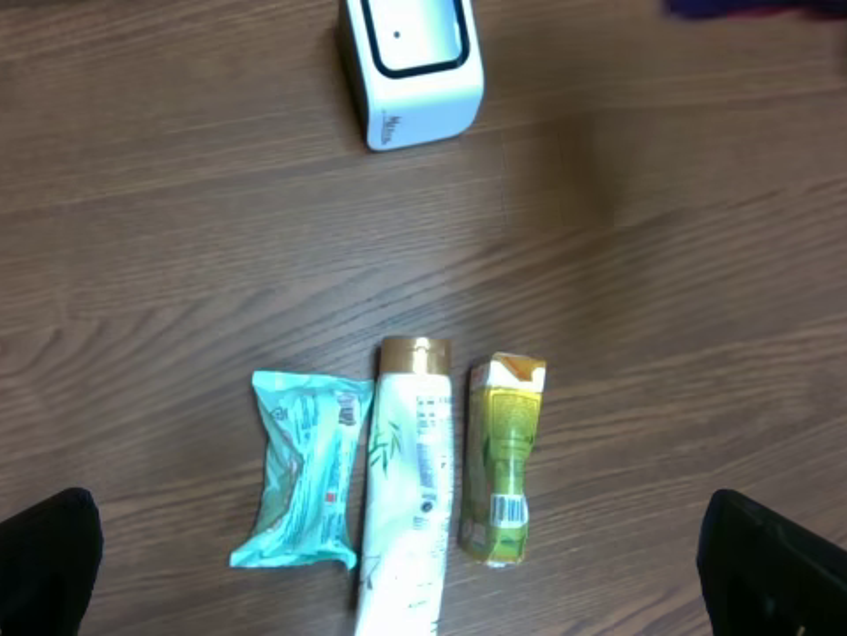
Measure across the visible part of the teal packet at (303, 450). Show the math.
Actual size ≈ 12.1 cm
Edges: (292, 563), (312, 375)
Size in pixels = √((312 - 292)² + (563 - 375)²) = 189 px
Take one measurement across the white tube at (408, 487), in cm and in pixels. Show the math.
Actual size ≈ 5.5 cm
Edges: (368, 485), (452, 491)
Size in pixels = √((452 - 368)² + (491 - 485)²) = 84 px
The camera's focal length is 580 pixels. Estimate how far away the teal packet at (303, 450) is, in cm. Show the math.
Distance = focal length · actual size / size in pixels = 580 · 12.1 / 189 = 37.1 cm
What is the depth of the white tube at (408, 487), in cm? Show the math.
Distance = focal length · actual size / size in pixels = 580 · 5.5 / 84 = 38.0 cm
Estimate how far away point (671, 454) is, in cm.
44.4
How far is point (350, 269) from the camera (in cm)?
43.5
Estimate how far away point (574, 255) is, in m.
0.47
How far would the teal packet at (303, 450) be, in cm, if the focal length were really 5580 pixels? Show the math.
Distance = focal length · actual size / size in pixels = 5580 · 12.1 / 189 = 357.2 cm
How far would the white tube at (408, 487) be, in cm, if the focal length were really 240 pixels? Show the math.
Distance = focal length · actual size / size in pixels = 240 · 5.5 / 84 = 15.7 cm
